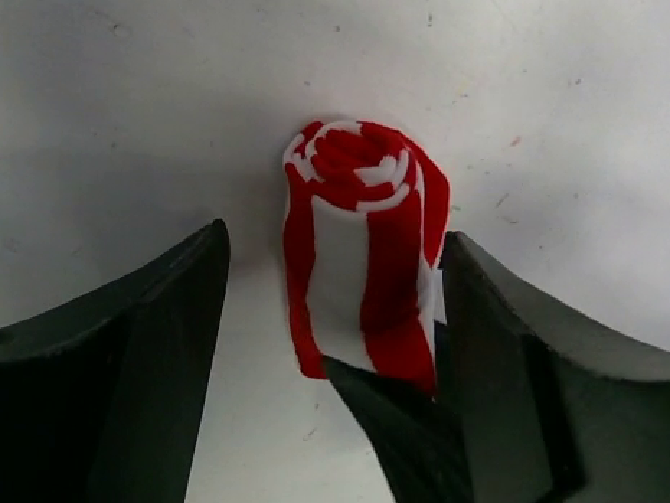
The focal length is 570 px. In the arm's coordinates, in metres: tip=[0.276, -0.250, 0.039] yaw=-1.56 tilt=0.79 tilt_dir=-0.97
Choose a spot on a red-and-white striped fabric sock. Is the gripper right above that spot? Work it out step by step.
Red-and-white striped fabric sock: pixel (368, 209)
Spot straight below the gripper: (335, 240)
Offset right in the picture ≈ 0.006 m
Offset up in the picture ≈ 0.011 m
Picture right, in the arm's axes = (cos(yaw), sin(yaw)) = (cos(-1.56), sin(-1.56)) = (0.011, -1.000)
Picture up, in the arm's axes = (-sin(yaw), cos(yaw)) = (1.000, 0.011)
Move = offset right × picture right + offset up × picture up = 0.006 × (0.011, -1.000) + 0.011 × (1.000, 0.011) = (0.011, -0.006) m
New position = tip + move = (0.276, -0.250) + (0.011, -0.006) = (0.287, -0.256) m
Distance to move = √(0.011² + (-0.006)²) = 0.013 m
Lined up (within 0.02 m)? 0.013 < 0.02, so yes
